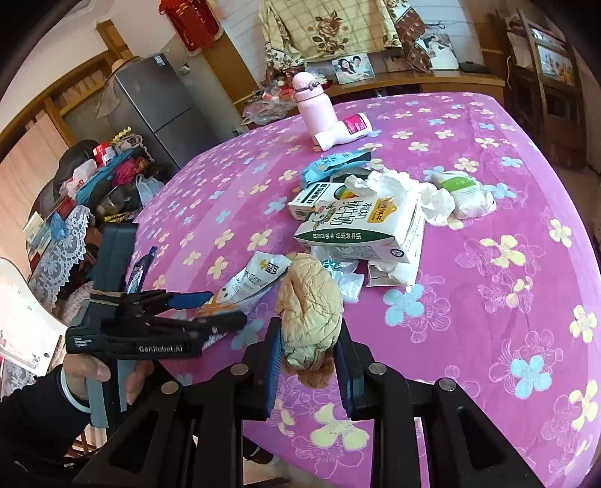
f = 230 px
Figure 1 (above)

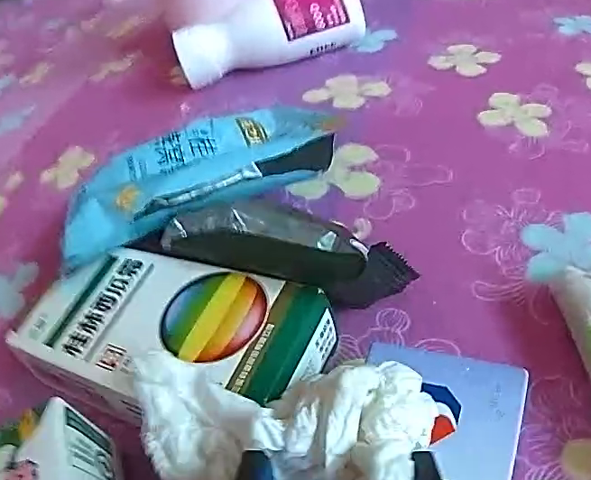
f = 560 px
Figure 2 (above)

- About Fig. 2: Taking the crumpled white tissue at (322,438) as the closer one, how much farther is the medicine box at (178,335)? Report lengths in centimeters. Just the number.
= 4.7
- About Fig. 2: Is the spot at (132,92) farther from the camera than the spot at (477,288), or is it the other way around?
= spot at (132,92)
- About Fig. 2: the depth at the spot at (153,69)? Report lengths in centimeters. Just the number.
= 37.8
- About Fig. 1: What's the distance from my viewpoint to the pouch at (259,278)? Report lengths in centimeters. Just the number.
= 24.9
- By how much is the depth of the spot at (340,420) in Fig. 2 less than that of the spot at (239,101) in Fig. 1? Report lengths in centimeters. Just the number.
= 151.6
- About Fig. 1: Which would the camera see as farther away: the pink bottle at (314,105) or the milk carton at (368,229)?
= pink bottle
